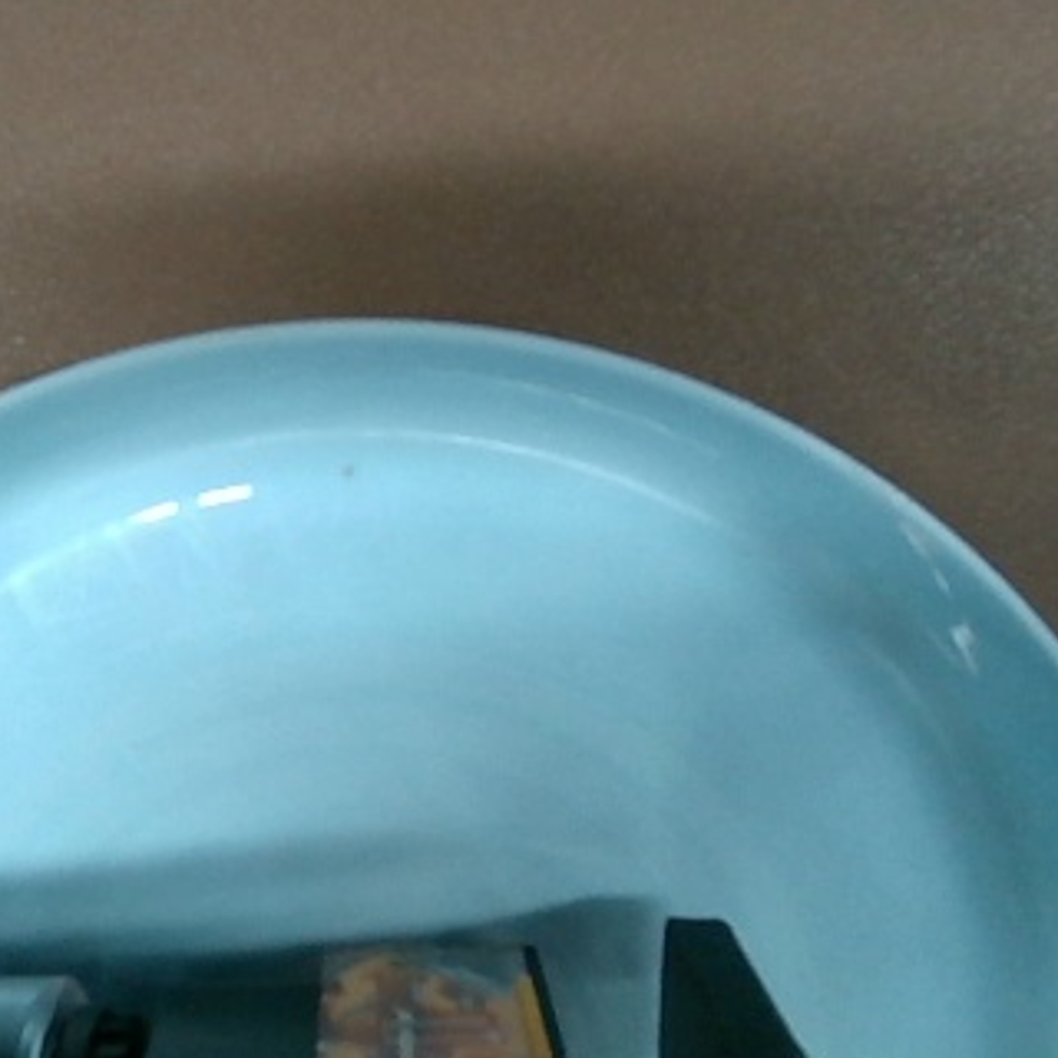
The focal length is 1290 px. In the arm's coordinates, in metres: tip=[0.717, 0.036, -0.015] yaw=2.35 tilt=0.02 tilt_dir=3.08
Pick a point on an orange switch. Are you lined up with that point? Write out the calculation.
Orange switch: at (438, 1053)
Going straight down, the gripper lands at: (284, 987)
Error right in the image ~ 0.017 m
Error up in the image ~ 0.010 m (as if seen from straight overhead; perspective puts the point's pixel below the landing spot)
Image right, in the arm's axes = (cos(yaw), sin(yaw)) = (cos(2.35), sin(2.35)) = (-0.703, 0.711)
Image up, in the arm's axes = (-sin(yaw), cos(yaw)) = (-0.711, -0.703)
Move = error right * image right + error up * image up = 0.017 * (-0.703, 0.711) + 0.010 * (-0.711, -0.703) = (-0.019, 0.005) m
New position = tip + move = (0.717, 0.036) + (-0.019, 0.005) = (0.698, 0.041) m
Distance to move = sqrt((-0.019)**2 + 0.005**2) = 0.01965 m
Lined up (within 0.02 m)? 0.01965 < 0.02, so yes
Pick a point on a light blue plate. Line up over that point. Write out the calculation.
Light blue plate: at (388, 557)
Going straight down, the gripper lands at: (284, 987)
Error right in the image ~ 0.014 m
Error up in the image ~ 0.058 m
Image right, in the arm's axes = (cos(yaw), sin(yaw)) = (cos(2.35), sin(2.35)) = (-0.703, 0.711)
Image up, in the arm's axes = (-sin(yaw), cos(yaw)) = (-0.711, -0.703)
Move = error right * image right + error up * image up = 0.014 * (-0.703, 0.711) + 0.058 * (-0.711, -0.703) = (-0.051, -0.031) m
New position = tip + move = (0.717, 0.036) + (-0.051, -0.031) = (0.666, 0.005) m
Distance to move = sqrt((-0.051)**2 + (-0.031)**2) = 0.060 m
Lined up to begin with (within 0.02 m)? 0.060 >= 0.02, so no
